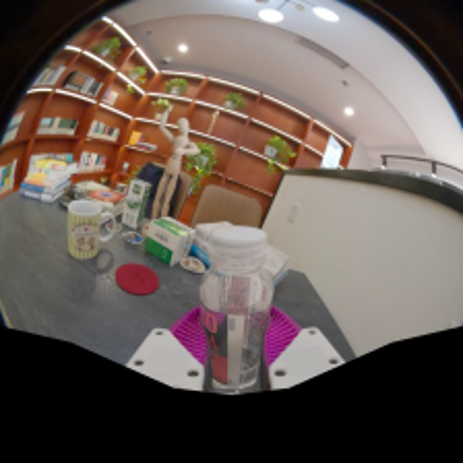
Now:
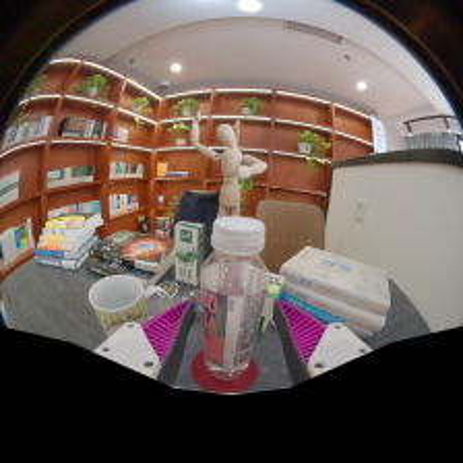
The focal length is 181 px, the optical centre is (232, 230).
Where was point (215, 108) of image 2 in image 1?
[202, 94]
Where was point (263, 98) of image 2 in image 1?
[248, 96]
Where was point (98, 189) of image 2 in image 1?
[75, 143]
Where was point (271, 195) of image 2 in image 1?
[226, 185]
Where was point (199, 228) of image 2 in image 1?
[147, 186]
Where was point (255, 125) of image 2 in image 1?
[231, 119]
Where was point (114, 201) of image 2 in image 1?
[85, 158]
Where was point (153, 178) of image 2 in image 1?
[124, 145]
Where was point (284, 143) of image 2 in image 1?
[252, 142]
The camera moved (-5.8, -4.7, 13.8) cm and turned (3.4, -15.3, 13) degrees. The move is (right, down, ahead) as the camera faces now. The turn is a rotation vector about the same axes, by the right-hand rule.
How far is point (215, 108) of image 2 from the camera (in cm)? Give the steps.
Same point in image 1: (202, 94)
Lens distortion: too large to triangulate
Estimated depth ≈ 204.5 cm
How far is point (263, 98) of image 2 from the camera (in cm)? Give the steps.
Same point in image 1: (248, 96)
Lens distortion: too large to triangulate
Estimated depth ≈ 194.4 cm
